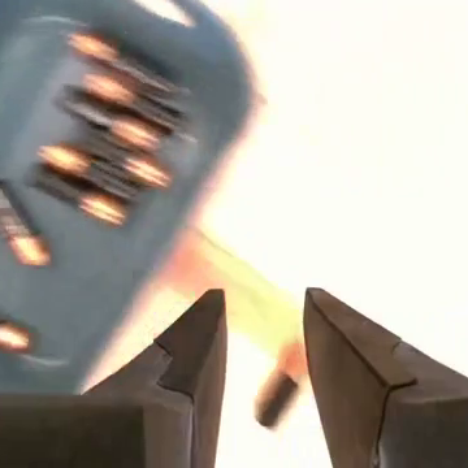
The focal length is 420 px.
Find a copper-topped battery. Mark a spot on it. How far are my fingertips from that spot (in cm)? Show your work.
Where the fingertips would meet: at (262, 311), depth ≈ 10.9 cm
Copper-topped battery: at (81, 195), depth ≈ 21.5 cm
Forward = object depth - fingertip depth = 21.5 - 10.9 = 10.6 cm
Right of the fingertips ≈ -8.2 cm
Down from the fingertips ≈ -4.1 cm
Straight-line distance = √(forward² + right² + down²) = √(10.6² + (-8.2)² + (-4.1)²) = 14.0 cm
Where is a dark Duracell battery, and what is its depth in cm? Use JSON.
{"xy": [5, 336], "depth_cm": 22.0}
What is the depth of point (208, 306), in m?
0.093
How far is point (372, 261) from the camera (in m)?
0.237
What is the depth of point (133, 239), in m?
0.226
